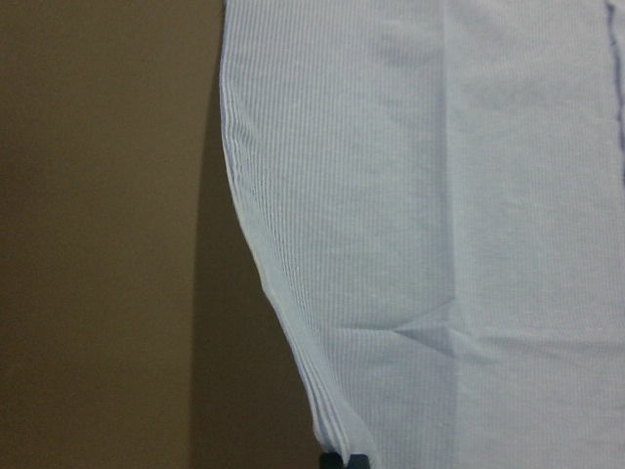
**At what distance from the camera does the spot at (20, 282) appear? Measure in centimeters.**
Approximately 21.7 cm.

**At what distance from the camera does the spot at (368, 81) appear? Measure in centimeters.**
Approximately 28.9 cm.

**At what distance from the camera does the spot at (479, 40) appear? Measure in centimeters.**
Approximately 31.1 cm.

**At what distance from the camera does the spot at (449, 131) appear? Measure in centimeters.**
Approximately 29.3 cm.

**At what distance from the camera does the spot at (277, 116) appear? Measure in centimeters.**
Approximately 26.9 cm.

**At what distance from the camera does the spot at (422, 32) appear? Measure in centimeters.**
Approximately 30.1 cm.

